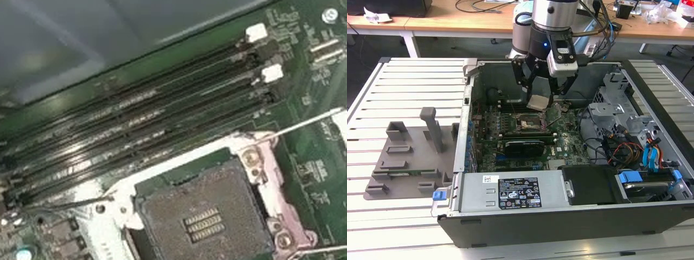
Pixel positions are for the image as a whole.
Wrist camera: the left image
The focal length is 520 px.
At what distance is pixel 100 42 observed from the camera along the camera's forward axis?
9.24 inches

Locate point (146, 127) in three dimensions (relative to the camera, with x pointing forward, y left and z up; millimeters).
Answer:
(275, 13, 0)

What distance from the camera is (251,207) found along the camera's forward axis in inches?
10.43

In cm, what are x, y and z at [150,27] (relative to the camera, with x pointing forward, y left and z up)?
(24.2, 1.0, 4.5)

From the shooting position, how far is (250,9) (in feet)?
0.885

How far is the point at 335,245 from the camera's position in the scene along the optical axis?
0.263m

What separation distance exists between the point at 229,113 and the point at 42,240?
0.120 m

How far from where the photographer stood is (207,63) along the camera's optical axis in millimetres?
272

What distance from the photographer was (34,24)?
7.32 inches

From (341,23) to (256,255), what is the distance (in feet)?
0.419

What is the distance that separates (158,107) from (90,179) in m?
0.052

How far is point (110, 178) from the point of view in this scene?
0.277 metres

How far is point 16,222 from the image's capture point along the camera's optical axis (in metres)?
0.277

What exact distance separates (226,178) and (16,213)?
0.110 metres
